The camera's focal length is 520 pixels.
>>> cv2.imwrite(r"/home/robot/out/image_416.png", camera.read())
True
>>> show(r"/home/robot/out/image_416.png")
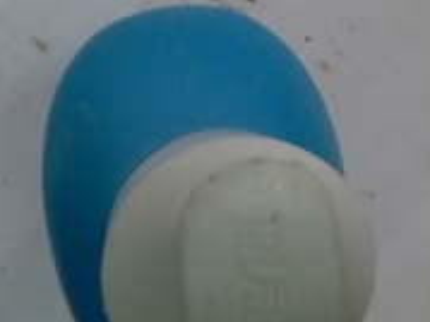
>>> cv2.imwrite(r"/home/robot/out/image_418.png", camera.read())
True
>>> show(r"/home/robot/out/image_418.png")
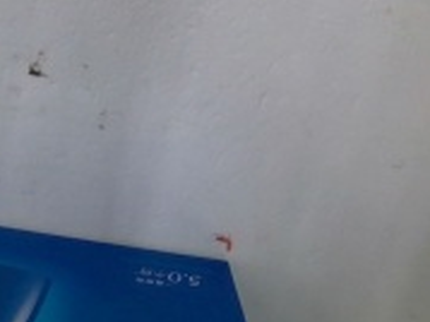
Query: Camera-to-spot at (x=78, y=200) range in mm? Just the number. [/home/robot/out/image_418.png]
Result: 272
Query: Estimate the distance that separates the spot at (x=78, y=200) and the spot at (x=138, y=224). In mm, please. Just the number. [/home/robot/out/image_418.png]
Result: 35
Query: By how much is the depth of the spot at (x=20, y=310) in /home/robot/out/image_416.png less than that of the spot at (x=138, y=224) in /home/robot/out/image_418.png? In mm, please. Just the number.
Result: 40
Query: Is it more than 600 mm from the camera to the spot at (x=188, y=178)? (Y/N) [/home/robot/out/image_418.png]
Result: N
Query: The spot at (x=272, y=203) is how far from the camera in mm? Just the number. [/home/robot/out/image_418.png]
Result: 288
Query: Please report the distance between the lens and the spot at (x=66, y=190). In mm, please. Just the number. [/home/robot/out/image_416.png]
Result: 80
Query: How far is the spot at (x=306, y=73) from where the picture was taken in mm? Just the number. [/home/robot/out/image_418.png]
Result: 271
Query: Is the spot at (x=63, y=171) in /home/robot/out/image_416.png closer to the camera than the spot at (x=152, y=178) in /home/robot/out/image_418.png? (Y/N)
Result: Y
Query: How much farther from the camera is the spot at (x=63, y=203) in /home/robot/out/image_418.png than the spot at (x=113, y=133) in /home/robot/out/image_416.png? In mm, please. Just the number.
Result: 196
